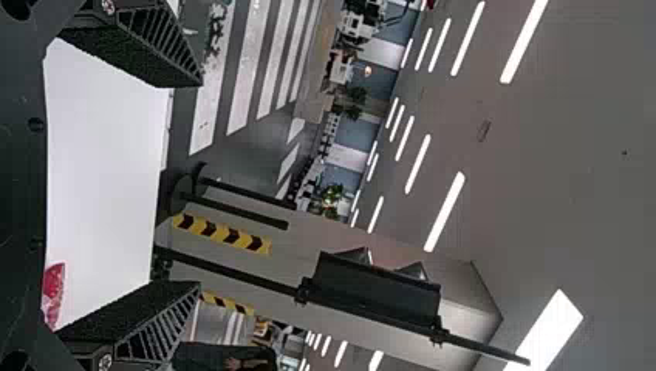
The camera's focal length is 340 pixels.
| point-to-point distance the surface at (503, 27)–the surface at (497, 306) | 3.7 m |
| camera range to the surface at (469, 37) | 5.8 m |
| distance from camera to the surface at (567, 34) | 2.9 m |
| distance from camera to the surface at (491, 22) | 5.0 m |
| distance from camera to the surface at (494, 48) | 4.5 m |
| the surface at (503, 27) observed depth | 4.4 m |
